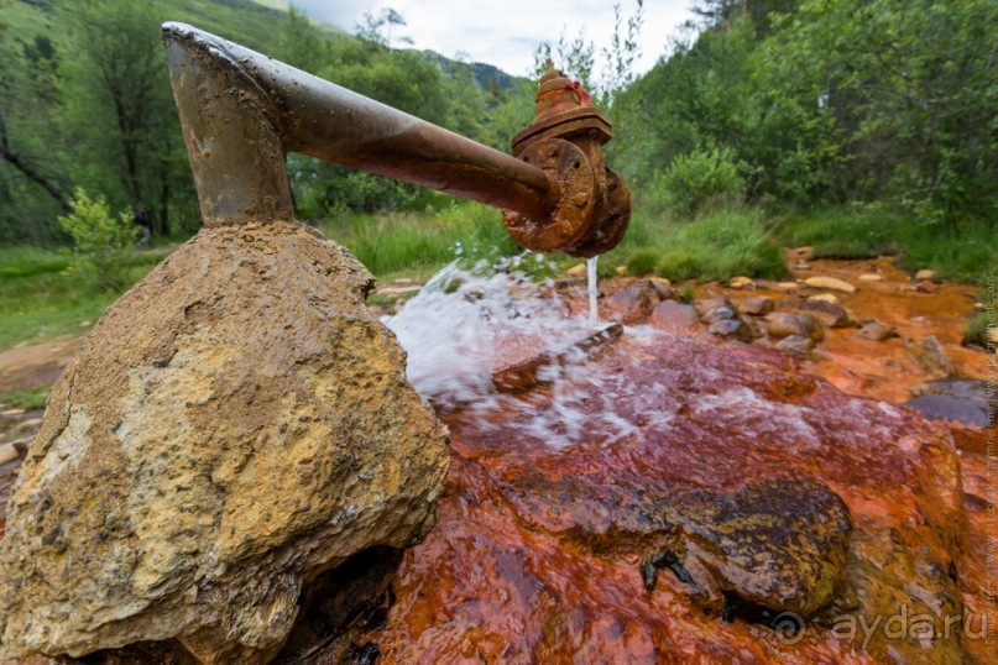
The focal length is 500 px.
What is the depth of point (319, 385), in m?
0.575
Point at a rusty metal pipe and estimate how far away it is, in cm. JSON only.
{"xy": [319, 126], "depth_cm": 63.9}
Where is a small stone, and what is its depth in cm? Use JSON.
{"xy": [631, 303], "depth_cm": 172.0}
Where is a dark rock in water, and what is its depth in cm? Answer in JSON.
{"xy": [763, 545], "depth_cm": 66.7}
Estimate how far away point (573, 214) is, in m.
0.876
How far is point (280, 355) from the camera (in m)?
0.571
